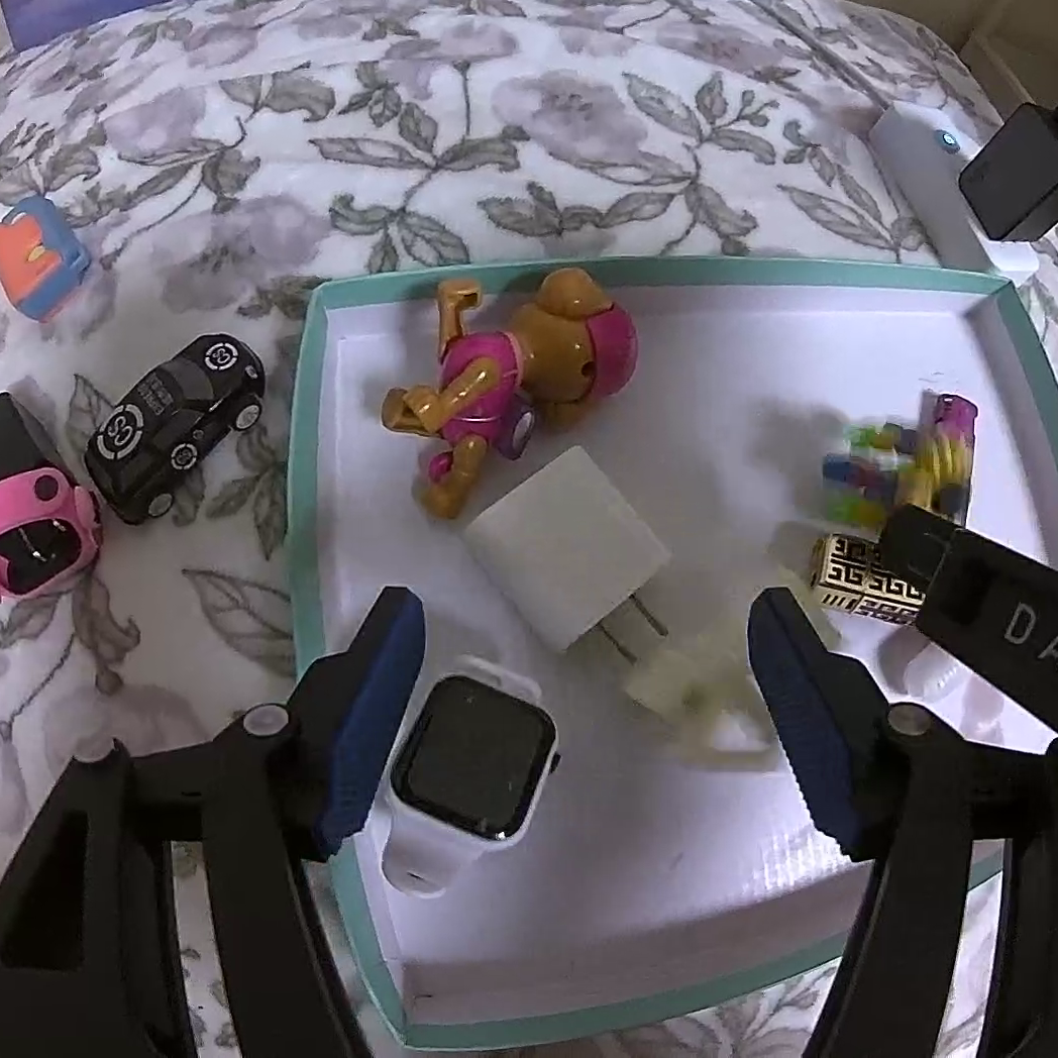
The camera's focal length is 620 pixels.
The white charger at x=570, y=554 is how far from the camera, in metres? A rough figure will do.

0.16 metres

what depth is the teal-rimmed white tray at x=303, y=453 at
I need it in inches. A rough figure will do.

6 inches

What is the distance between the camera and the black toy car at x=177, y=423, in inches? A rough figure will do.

6 inches

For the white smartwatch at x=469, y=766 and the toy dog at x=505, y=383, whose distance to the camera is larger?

the toy dog

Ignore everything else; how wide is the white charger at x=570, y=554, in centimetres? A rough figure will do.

4 centimetres

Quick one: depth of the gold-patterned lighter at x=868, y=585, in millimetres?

176 millimetres

